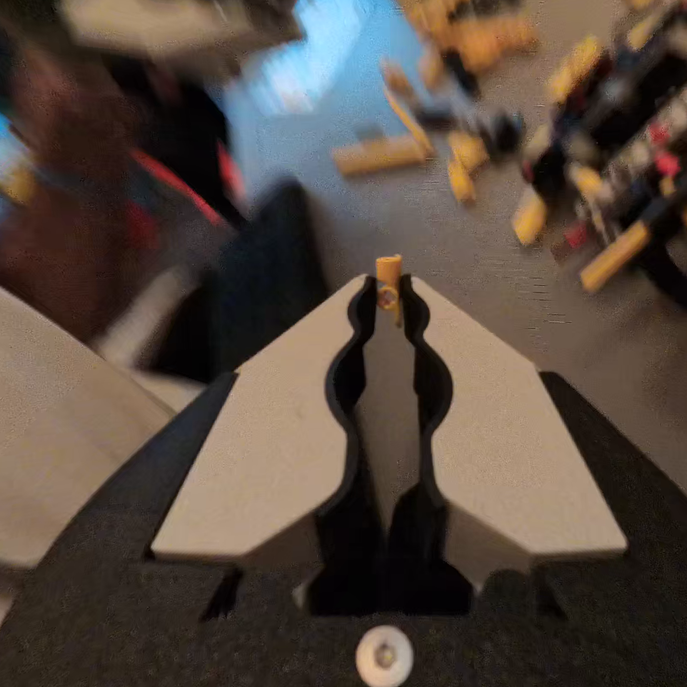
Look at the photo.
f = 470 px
Question: Is it the spot at pixel (x=519, y=507) or the spot at pixel (x=2, y=256) that's closer to the camera?
A: the spot at pixel (x=2, y=256)
B: the spot at pixel (x=519, y=507)
Answer: B

Question: I'd like the distance from the camera to the spot at pixel (x=114, y=106).
A: 11.3 inches
B: 7.7 inches
Answer: A

Question: If I drew a straight line from the spot at pixel (x=129, y=535) to the spot at pixel (x=519, y=507), how long would it be?
A: 3.5 inches
B: 2.2 inches
Answer: B

Question: Depth estimate for the spot at pixel (x=34, y=467), please.
A: 9.0 inches
B: 17.3 inches
Answer: A

Question: Between the spot at pixel (x=628, y=399) and the spot at pixel (x=129, y=535), what's closest to the camera?
A: the spot at pixel (x=628, y=399)
B: the spot at pixel (x=129, y=535)
Answer: B

Question: Tell me the distance between the camera and the spot at pixel (x=162, y=34).
A: 7.6 inches
B: 5.1 inches
Answer: A

